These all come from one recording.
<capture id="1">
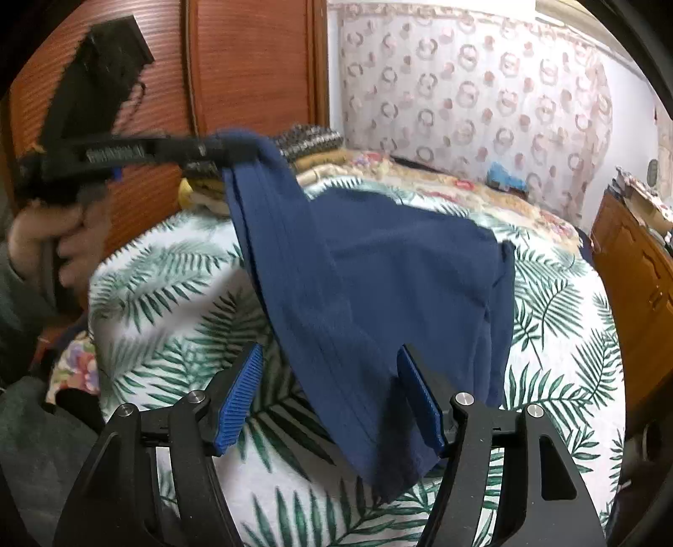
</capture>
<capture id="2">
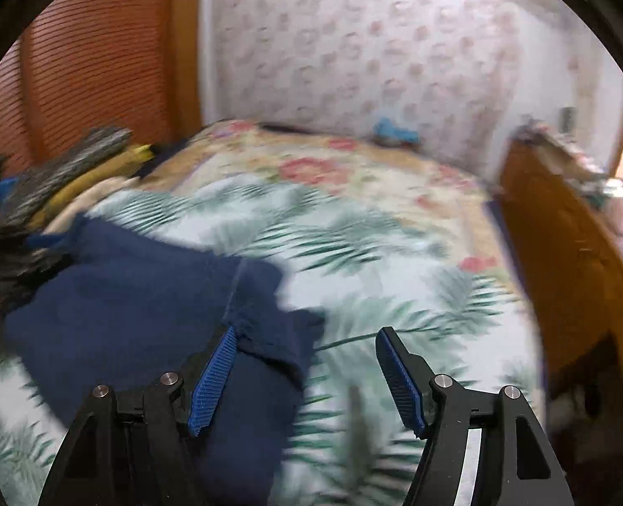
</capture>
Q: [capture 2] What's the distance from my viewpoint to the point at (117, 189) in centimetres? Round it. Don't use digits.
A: Twenty-eight centimetres
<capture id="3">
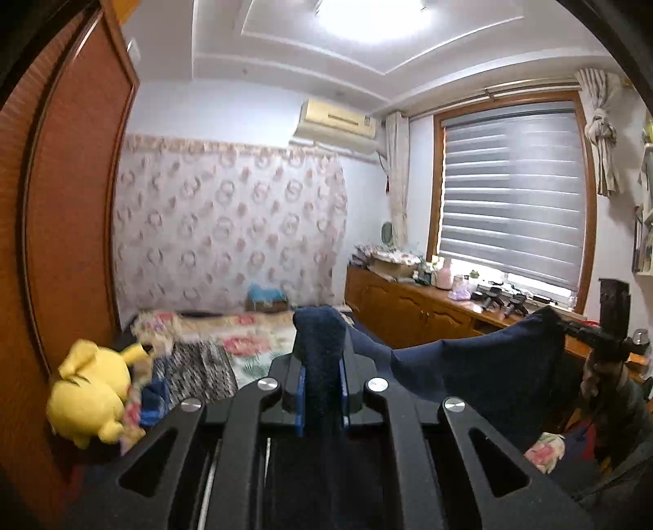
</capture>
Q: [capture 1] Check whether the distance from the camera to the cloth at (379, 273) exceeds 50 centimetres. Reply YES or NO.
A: NO
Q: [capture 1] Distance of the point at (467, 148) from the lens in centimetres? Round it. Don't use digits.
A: One hundred sixty centimetres
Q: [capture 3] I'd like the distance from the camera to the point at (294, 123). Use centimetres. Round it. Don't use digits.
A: Two hundred twelve centimetres
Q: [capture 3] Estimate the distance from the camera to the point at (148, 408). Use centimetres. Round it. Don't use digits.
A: Thirty centimetres
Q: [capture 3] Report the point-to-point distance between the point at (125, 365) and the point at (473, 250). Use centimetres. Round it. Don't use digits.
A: Two hundred thirty-two centimetres
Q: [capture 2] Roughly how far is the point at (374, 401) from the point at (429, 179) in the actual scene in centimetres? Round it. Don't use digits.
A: One hundred five centimetres
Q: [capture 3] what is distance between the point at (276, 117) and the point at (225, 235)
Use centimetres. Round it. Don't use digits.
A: One hundred twenty-two centimetres
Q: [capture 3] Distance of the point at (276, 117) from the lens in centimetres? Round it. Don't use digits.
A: Two hundred three centimetres
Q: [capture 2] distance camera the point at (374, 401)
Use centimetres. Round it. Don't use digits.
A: Twelve centimetres
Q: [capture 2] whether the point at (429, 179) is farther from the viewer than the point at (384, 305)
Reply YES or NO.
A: YES
